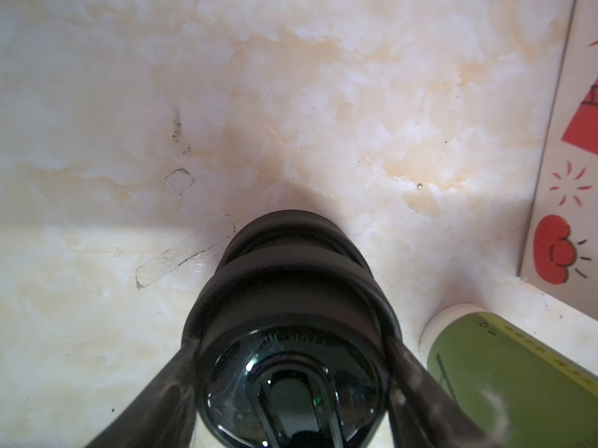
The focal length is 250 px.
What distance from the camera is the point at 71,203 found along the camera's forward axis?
13.0 centimetres

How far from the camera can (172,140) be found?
0.129m

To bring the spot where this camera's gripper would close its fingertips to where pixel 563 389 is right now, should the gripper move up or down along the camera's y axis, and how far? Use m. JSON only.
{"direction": "down", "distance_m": 0.018}

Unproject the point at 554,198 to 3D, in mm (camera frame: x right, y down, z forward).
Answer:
(157, -15, 160)

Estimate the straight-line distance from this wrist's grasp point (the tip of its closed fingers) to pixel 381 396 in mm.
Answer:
34

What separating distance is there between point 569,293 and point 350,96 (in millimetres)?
175

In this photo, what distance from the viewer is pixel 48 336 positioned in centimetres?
15.1

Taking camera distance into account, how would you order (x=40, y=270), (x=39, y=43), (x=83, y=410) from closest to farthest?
(x=39, y=43), (x=40, y=270), (x=83, y=410)

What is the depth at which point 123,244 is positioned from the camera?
0.141 meters

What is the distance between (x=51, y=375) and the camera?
158 mm

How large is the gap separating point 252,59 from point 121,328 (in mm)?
169

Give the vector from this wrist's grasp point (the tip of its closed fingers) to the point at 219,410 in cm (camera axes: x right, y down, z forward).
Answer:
(-2.3, 1.3, -0.9)

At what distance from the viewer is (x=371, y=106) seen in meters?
0.140

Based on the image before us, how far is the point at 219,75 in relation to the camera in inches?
4.86

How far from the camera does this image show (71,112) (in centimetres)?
11.8

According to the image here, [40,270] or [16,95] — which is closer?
[16,95]

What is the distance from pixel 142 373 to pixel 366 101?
215 millimetres

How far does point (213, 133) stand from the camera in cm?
13.1

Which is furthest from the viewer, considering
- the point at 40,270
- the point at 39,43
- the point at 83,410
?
the point at 83,410

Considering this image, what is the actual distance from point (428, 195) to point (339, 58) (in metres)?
0.094

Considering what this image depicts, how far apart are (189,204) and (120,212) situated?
0.038m

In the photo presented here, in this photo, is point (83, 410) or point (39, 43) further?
point (83, 410)

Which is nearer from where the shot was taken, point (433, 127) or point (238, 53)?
point (238, 53)

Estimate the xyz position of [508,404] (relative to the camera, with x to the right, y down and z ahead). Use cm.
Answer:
(10.0, 8.1, 12.7)

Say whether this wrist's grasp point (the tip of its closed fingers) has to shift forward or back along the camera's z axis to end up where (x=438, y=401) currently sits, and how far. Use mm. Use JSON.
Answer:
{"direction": "back", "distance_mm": 28}

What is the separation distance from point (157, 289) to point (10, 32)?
0.443 feet

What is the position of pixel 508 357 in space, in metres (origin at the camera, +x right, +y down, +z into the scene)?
(0.107, 0.064, 0.136)
